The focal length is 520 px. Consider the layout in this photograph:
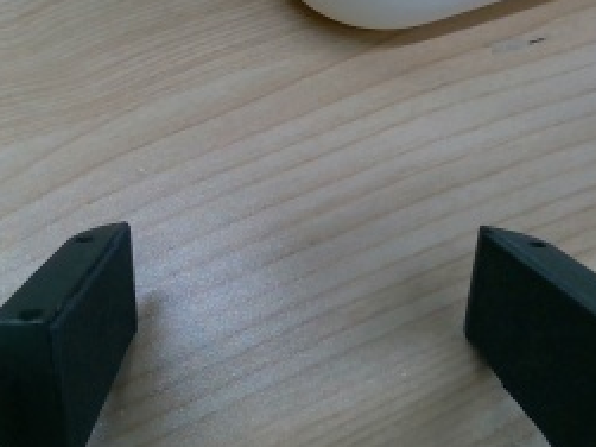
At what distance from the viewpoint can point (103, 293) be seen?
0.247ft

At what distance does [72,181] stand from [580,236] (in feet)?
0.388

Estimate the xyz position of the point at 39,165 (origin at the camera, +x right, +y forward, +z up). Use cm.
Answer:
(-6.3, 11.9, 1.4)

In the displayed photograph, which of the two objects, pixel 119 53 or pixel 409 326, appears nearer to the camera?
pixel 409 326

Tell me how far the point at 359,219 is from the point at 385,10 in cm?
5.7

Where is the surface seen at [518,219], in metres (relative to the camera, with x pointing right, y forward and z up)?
(0.050, 0.123, 0.001)

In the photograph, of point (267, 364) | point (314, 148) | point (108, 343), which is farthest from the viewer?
point (314, 148)

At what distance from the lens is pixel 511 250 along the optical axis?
3.16 inches

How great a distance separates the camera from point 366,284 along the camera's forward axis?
112mm

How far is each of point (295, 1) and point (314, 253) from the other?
84 mm

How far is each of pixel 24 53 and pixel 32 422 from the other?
0.112 meters

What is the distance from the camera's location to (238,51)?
143 millimetres

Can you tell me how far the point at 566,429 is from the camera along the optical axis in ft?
0.227

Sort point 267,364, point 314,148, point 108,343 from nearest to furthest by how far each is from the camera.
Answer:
point 108,343 < point 267,364 < point 314,148

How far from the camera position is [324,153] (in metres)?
0.128

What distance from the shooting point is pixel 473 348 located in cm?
10.8

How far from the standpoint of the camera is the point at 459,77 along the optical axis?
14.5 cm

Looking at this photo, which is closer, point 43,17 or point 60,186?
point 60,186

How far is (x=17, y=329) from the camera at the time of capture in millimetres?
59

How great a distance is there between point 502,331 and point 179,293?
0.202ft

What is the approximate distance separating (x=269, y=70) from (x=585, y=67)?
88mm

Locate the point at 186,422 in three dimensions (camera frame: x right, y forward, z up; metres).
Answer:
(-0.021, 0.094, -0.037)
